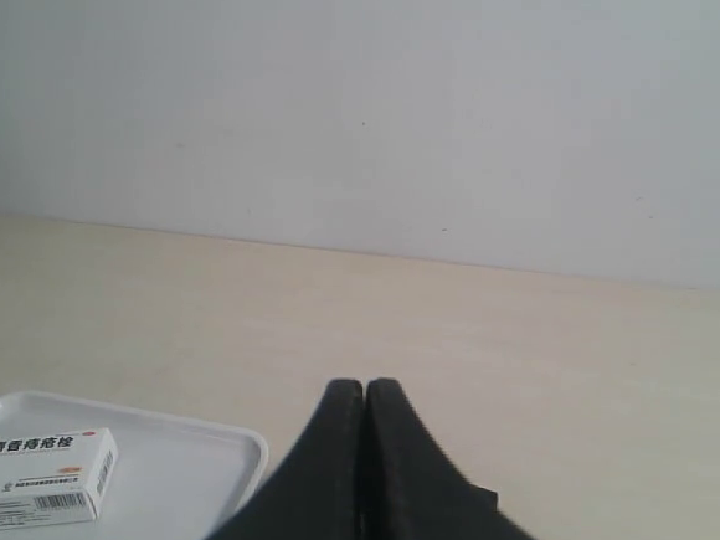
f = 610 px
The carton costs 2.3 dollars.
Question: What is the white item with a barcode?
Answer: It is a small printed carton that looks like a medicine box.

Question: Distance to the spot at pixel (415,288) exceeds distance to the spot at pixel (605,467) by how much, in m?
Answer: 0.208

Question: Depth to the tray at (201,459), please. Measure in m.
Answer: 0.475

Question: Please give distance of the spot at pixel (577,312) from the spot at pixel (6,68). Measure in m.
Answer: 0.697

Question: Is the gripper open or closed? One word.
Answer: Closed

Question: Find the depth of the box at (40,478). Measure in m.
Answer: 0.419

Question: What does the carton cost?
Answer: 2.3 dollars

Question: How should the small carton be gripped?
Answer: Grip it gently by opposite sides so the cardboard isn't crushed.

